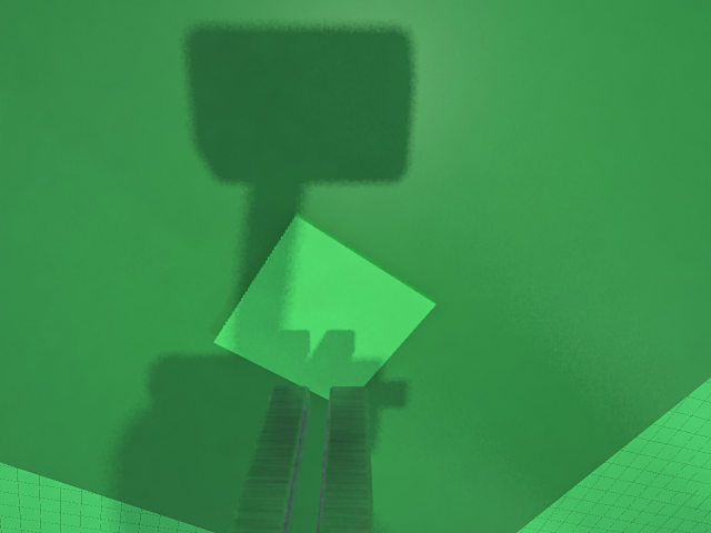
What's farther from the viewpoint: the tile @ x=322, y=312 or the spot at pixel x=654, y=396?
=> spot at pixel x=654, y=396
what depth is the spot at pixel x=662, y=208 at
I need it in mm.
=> 149
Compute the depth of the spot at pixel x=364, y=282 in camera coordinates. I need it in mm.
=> 154
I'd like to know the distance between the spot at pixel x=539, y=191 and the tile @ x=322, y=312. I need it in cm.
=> 10.0
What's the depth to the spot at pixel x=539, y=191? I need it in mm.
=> 145
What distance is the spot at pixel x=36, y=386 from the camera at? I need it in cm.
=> 17.5
